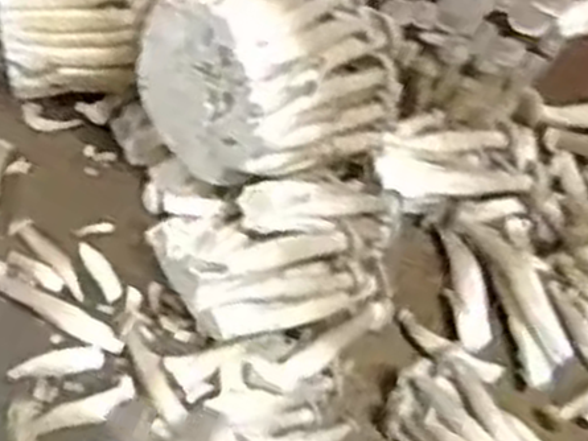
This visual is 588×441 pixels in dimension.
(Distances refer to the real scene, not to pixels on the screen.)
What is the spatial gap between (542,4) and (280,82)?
0.734 feet

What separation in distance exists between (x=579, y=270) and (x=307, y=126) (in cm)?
22.3

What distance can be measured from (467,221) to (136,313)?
228 mm

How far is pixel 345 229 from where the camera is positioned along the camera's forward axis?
2.191ft

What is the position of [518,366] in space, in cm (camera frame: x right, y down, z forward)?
(13.5, 8.9, 70.5)

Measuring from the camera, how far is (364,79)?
0.660 metres

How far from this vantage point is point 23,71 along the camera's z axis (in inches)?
28.08

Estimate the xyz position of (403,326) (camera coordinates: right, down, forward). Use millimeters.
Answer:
(67, 67, 709)

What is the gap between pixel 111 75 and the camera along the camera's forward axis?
2.377ft

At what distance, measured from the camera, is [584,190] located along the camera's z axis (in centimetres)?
77.2

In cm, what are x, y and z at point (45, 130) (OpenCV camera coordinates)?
(-18.4, -6.7, 76.7)

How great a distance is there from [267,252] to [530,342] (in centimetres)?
17.7

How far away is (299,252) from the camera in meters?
0.652

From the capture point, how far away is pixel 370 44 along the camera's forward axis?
652 mm

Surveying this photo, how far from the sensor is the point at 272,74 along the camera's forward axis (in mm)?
609

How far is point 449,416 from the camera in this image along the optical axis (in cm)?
65.2
